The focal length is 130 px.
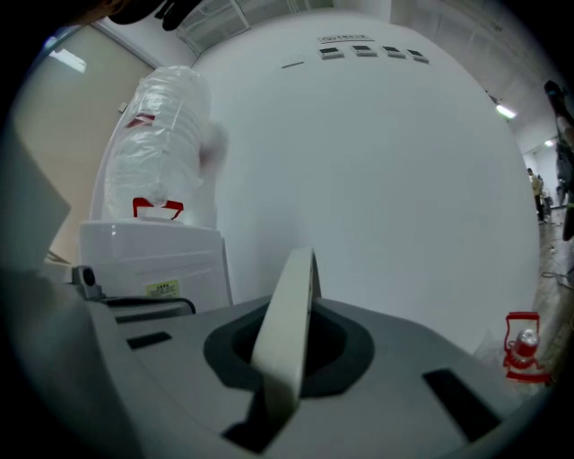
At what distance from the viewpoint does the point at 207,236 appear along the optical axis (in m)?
0.273

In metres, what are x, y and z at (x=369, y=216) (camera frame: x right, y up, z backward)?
(0.154, 0.023, -0.237)

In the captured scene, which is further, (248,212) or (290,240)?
(248,212)

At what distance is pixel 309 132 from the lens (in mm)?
282

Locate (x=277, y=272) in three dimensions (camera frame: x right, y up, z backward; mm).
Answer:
(-26, -93, -278)

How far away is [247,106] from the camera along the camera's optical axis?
0.346 meters

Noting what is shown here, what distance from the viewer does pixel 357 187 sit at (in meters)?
0.247

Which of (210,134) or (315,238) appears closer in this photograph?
(315,238)

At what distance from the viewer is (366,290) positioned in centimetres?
22.8

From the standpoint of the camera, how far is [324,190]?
0.264 m

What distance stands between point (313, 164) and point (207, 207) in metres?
0.305

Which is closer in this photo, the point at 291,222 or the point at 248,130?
the point at 291,222

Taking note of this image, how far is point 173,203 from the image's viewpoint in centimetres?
23.1

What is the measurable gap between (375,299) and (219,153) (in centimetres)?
54.9

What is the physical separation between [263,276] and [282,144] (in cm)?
31.4

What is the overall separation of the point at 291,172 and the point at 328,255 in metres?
0.194

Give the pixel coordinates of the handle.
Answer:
(290,308)

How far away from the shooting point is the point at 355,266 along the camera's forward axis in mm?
238
